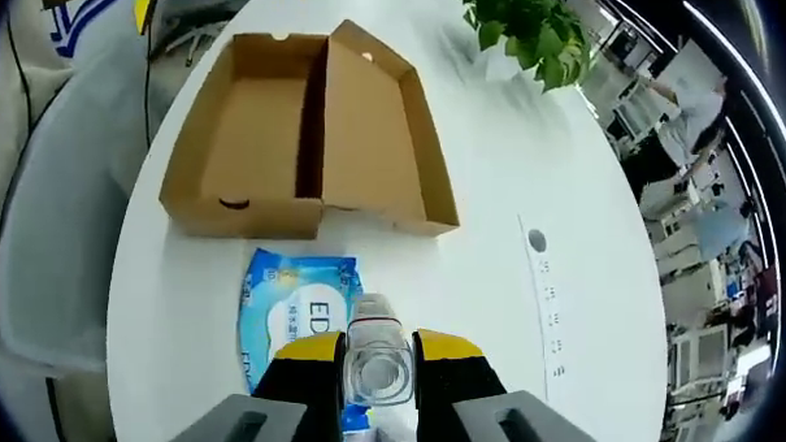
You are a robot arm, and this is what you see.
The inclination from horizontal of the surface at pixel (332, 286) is 8°.
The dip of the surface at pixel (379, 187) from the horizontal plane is 30°.
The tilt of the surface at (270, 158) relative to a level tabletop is 0°.
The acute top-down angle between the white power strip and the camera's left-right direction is 84°.
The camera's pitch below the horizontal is 60°.
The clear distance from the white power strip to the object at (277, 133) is 5.7 inches.
